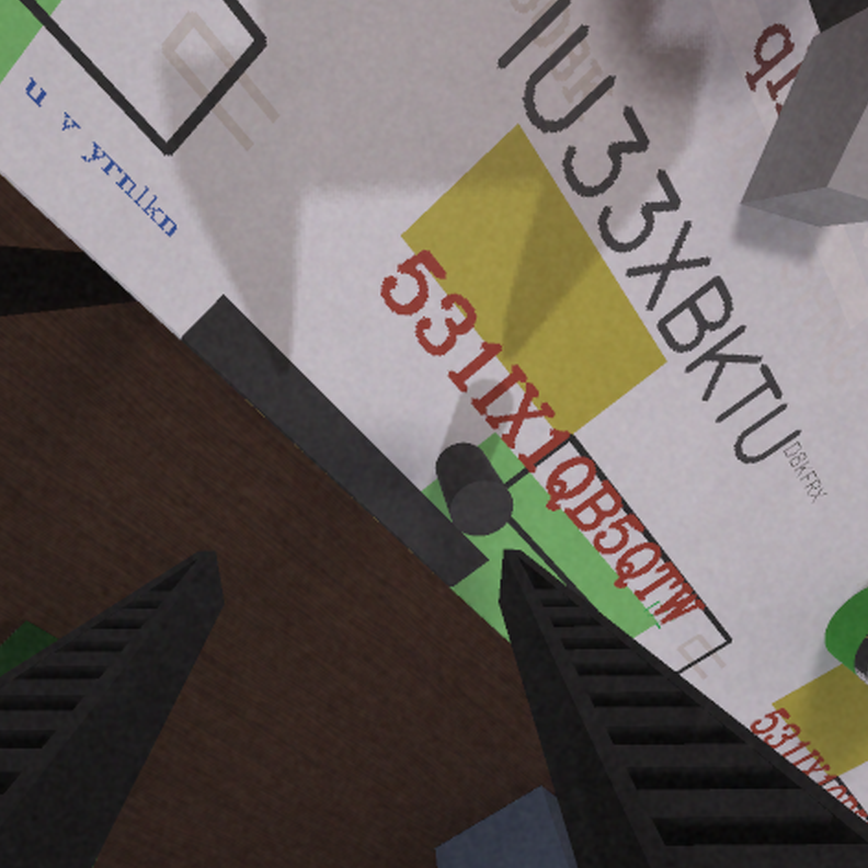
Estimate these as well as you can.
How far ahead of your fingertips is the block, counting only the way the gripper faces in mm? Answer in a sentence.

The forward offset of the block from the gripper's fingertips along the approach axis is 44 mm.

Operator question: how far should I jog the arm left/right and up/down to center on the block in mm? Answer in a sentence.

To point right at the block, I need to shift 140 mm right and 121 mm up.

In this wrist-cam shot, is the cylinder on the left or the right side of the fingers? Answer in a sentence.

To center on the cylinder, the arm must translate right.

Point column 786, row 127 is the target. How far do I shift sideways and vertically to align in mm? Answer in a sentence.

To line the gripper up with point column 786, row 127, it should move 140 mm right and 127 mm up.

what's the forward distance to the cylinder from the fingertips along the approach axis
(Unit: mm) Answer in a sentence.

The along-axis distance from the fingertips to the cylinder works out to 34 mm.

